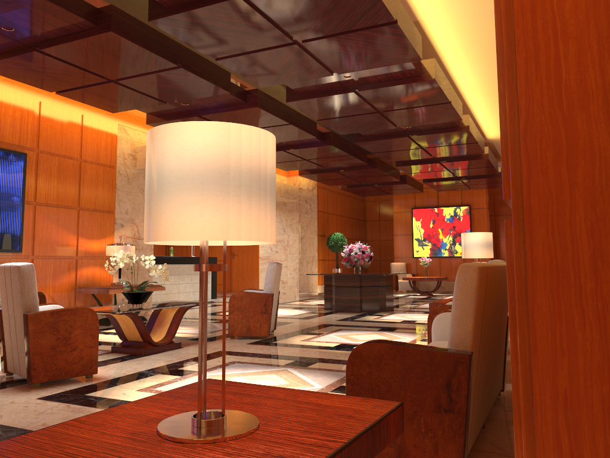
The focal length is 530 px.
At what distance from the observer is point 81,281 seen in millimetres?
8582

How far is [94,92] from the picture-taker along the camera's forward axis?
720 centimetres

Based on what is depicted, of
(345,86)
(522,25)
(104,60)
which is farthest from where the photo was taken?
(345,86)

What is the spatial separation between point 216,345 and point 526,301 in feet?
17.7

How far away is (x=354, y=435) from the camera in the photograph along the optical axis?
1.25 metres

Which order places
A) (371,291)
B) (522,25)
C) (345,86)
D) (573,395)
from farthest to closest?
(371,291)
(345,86)
(522,25)
(573,395)

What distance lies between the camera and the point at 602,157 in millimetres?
1133

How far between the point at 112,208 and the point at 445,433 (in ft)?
26.8

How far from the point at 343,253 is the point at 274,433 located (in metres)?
9.65

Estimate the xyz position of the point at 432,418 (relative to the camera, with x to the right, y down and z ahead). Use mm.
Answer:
(538, 888, 2224)

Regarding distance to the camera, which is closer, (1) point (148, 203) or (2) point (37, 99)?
(1) point (148, 203)

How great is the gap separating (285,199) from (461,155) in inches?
197

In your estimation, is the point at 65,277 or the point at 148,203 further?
the point at 65,277

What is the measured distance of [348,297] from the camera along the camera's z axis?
10.2 metres

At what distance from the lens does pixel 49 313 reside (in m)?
4.15

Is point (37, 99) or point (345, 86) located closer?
point (345, 86)

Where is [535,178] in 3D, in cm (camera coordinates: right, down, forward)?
(52, -7, 119)

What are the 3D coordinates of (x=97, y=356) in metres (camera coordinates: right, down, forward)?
(-1.73, 1.23, 4.39)

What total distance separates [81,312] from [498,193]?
17.7 m

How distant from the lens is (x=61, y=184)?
8.33 m

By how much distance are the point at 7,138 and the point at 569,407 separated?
816cm

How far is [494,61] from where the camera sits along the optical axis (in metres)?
8.54

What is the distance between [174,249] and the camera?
61.3 feet
